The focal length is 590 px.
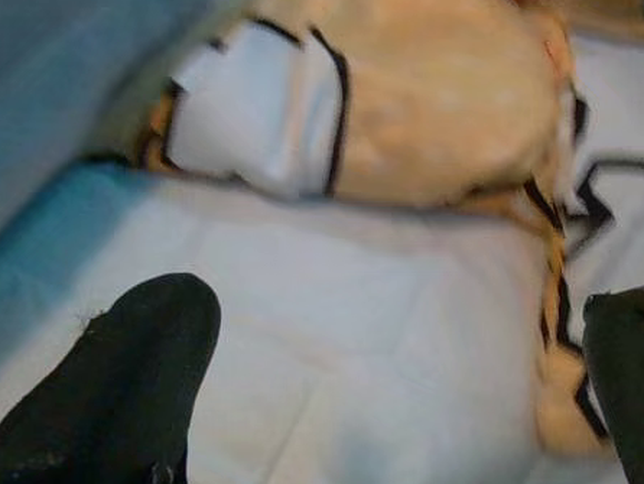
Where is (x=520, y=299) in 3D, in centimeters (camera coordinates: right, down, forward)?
(9.6, 2.8, 28.2)

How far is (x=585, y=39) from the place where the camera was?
272 mm

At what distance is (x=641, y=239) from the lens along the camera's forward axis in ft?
0.801

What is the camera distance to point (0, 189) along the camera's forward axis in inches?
9.69

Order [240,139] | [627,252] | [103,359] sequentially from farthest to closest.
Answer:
[240,139]
[627,252]
[103,359]

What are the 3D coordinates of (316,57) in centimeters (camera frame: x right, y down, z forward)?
(-0.2, -8.8, 28.7)

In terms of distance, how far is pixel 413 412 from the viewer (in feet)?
0.880

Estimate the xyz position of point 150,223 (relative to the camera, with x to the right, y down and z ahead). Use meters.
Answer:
(-0.088, -0.009, 0.311)

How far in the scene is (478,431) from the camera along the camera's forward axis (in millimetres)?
267

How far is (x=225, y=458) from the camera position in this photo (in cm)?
25.9

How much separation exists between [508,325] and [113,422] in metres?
0.243

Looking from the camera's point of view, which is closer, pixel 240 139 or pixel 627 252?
pixel 627 252

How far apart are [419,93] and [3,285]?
8.66 inches

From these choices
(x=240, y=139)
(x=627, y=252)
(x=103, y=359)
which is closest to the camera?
(x=103, y=359)

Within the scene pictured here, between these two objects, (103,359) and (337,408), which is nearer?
(103,359)

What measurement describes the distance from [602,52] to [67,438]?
278 mm

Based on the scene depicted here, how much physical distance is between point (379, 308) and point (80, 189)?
171 millimetres

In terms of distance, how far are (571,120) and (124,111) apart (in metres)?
0.211

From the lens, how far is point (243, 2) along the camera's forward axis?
30.9 centimetres

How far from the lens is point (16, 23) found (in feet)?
0.739

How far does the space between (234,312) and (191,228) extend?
5.3 centimetres

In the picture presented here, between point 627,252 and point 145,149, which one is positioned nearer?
point 627,252

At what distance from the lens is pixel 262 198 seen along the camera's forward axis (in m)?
0.314
